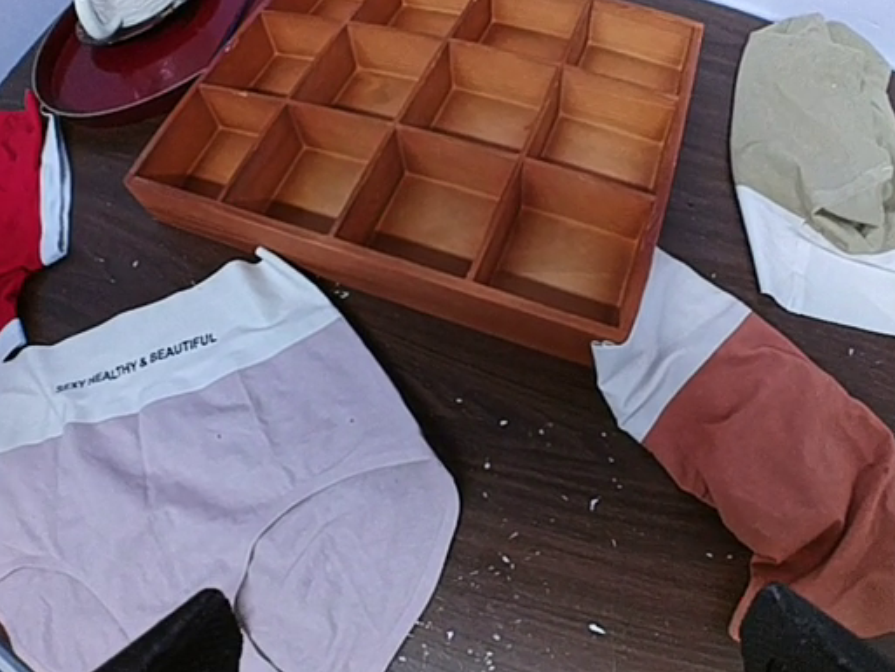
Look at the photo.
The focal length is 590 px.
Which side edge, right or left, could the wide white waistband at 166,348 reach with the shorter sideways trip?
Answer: left
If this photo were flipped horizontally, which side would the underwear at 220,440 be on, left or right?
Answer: right
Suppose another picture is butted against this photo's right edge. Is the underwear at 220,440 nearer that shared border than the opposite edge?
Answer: no
